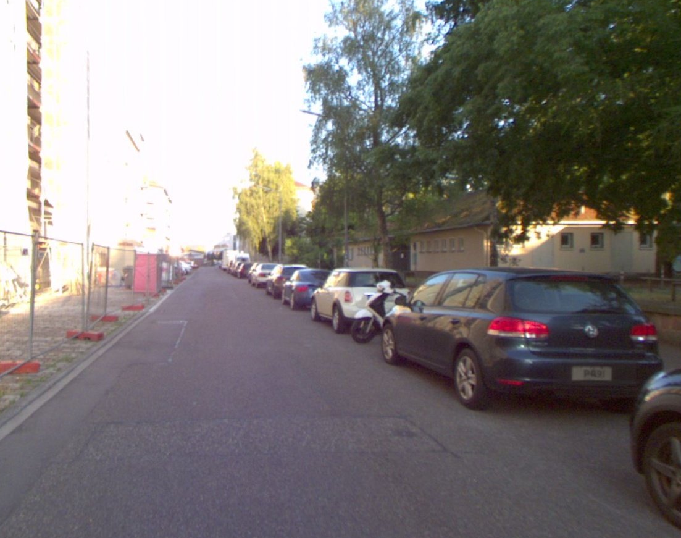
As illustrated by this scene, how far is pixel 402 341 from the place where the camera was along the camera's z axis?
319 inches

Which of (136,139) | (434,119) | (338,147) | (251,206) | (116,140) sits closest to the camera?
(434,119)

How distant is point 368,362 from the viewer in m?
9.66

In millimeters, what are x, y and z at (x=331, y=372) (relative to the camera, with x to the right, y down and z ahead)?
(-226, 1556, 8637)

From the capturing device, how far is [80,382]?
7411 mm

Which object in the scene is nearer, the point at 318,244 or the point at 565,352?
the point at 565,352

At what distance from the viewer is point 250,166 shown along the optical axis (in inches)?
2927

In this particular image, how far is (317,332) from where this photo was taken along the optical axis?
13465 millimetres

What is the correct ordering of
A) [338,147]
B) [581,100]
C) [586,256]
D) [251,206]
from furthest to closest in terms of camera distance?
1. [251,206]
2. [586,256]
3. [338,147]
4. [581,100]

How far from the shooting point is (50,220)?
2789 centimetres

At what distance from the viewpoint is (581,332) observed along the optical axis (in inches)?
233

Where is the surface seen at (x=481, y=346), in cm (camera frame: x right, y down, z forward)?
(131, 78, 616)

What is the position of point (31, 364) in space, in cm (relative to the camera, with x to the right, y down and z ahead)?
(-509, 160, 837)

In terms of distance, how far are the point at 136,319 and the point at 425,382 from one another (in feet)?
32.7

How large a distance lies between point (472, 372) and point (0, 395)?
5.31m

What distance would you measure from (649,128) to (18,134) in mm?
19435

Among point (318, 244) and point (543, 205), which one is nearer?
point (543, 205)

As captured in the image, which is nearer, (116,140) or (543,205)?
(543,205)

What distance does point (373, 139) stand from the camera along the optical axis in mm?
29944

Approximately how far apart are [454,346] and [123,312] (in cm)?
1347

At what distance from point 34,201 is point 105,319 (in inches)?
545

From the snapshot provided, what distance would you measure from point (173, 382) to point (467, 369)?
3885 mm

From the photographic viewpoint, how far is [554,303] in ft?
25.0
